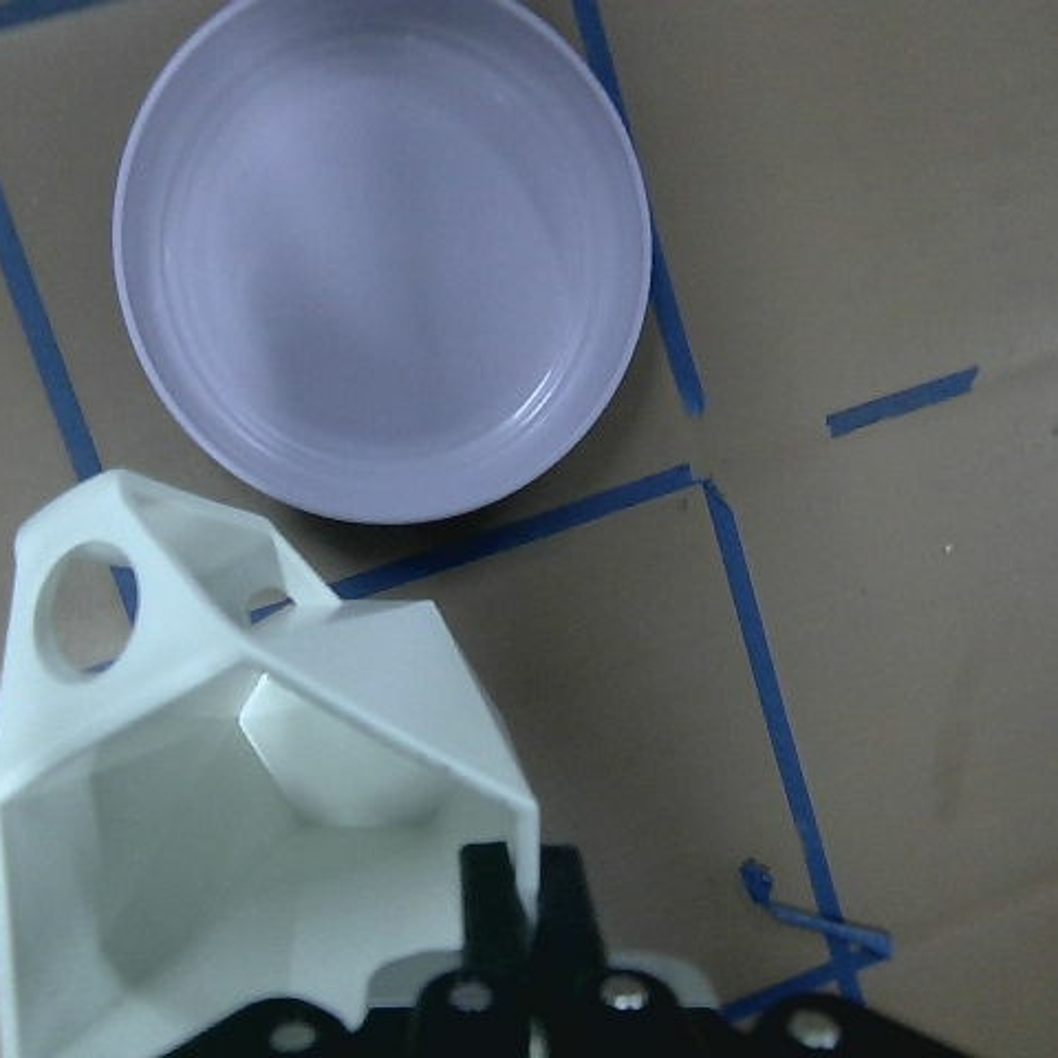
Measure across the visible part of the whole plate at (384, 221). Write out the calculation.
Real span ≈ 19.8 cm
Edge pixels: (115, 261), (649, 261)
Apparent span = 649 − 115 = 534 px
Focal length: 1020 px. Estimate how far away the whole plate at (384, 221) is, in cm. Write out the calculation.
Depth = focal length × real span / apparent span = 1020 × 19.8 / 534 = 37.8 cm
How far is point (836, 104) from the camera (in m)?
0.420
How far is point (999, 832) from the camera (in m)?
0.473
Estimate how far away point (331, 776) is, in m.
0.235
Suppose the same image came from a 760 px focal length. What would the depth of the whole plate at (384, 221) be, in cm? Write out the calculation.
Depth = focal length × real span / apparent span = 760 × 19.8 / 534 = 28.2 cm
